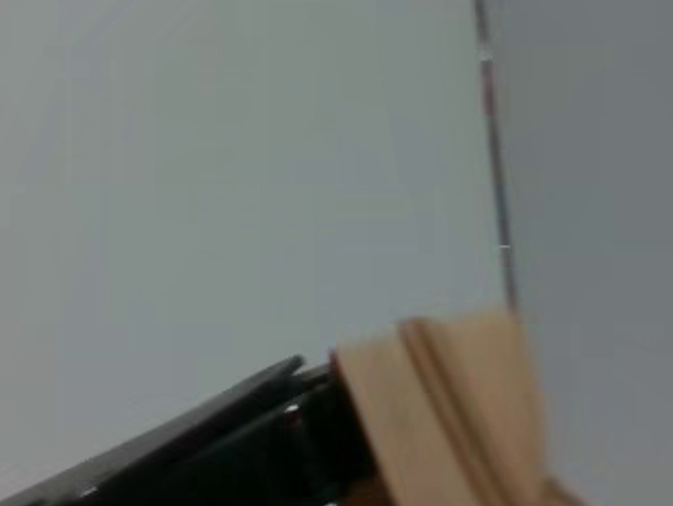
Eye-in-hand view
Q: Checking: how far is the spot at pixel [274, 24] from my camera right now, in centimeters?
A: 76.4 cm.
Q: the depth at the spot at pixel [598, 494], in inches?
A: 31.8 in.
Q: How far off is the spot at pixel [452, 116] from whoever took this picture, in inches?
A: 31.8 in.
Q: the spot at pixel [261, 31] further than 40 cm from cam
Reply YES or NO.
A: YES.
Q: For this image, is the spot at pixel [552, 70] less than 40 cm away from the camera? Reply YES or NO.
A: NO.
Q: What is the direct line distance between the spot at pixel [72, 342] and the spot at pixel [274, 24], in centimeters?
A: 21.6 cm.
